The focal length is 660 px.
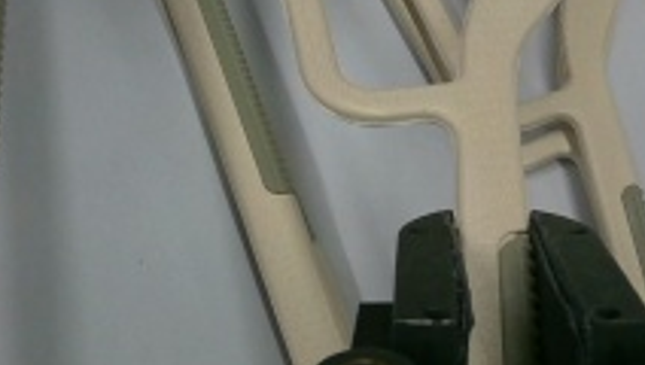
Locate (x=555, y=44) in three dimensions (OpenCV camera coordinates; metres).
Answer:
(0.061, -0.037, 0.169)

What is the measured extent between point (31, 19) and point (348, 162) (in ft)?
0.288

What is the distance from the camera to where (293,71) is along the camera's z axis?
0.172 metres

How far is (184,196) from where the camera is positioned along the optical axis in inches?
6.28

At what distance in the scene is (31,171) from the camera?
16.5 centimetres

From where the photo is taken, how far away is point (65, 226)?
158 millimetres

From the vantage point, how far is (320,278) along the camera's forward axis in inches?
5.38

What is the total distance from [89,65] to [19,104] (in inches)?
0.72

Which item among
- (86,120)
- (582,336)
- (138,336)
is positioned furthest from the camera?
(86,120)

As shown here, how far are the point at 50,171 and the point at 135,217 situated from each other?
0.91 inches

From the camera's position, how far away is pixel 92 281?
0.153m

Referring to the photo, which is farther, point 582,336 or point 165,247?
point 165,247

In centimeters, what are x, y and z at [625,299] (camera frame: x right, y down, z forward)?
(3.5, 1.3, 7.1)

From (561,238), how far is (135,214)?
0.103m

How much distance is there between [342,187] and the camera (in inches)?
6.23

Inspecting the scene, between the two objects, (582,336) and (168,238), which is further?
(168,238)

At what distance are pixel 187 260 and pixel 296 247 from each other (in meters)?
0.028

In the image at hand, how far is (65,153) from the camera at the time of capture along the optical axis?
0.545 ft

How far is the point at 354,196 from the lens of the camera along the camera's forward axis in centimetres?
15.7

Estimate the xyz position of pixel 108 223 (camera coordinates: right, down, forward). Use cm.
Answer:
(-4.7, 1.0, 15.8)

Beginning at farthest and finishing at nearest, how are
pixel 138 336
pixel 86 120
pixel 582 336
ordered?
pixel 86 120 → pixel 138 336 → pixel 582 336

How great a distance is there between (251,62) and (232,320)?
6.6cm

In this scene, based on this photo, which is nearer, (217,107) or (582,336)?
(582,336)
